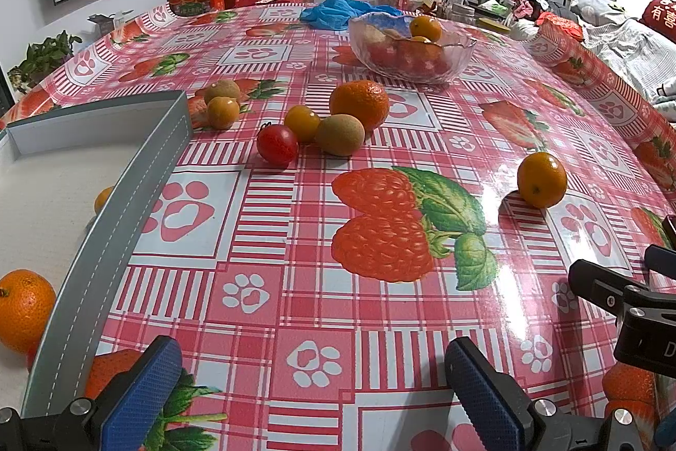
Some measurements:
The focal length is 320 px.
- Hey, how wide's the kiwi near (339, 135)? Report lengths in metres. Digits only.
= 0.028
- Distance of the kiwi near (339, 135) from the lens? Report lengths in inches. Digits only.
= 6.8
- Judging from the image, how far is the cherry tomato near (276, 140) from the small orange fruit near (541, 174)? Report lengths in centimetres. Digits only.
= 15.5
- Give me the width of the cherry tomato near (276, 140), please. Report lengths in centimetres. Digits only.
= 2.3
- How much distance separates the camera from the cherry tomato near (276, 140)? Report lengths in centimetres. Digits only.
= 16.9
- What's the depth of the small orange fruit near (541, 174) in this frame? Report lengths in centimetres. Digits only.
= 14.7
